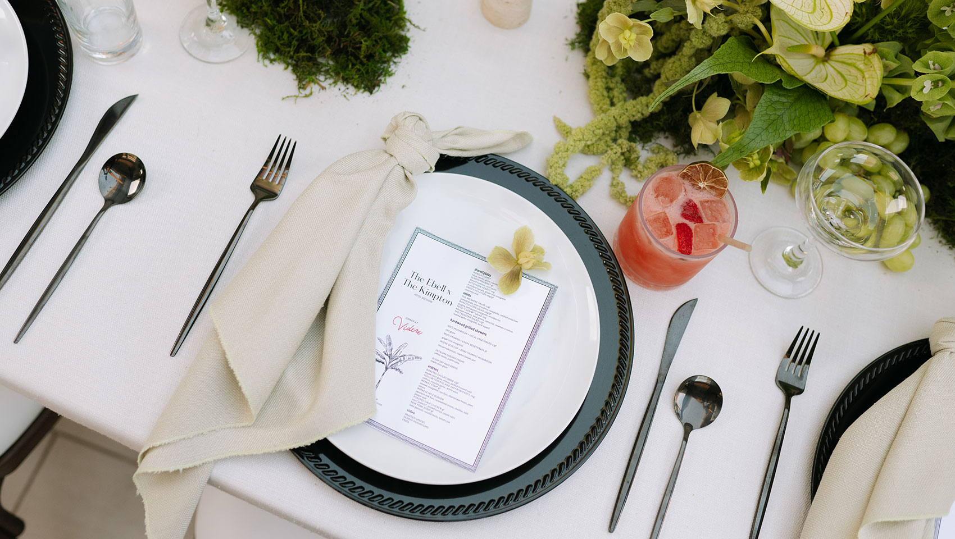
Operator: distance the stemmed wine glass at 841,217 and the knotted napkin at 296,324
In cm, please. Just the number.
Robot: 50.1
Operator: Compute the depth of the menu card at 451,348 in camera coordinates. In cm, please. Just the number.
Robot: 58.1
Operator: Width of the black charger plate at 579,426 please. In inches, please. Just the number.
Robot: 11.2
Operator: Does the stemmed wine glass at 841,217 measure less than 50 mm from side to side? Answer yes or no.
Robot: no
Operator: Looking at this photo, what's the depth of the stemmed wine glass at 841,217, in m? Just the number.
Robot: 0.614
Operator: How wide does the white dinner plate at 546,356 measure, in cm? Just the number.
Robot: 25.9
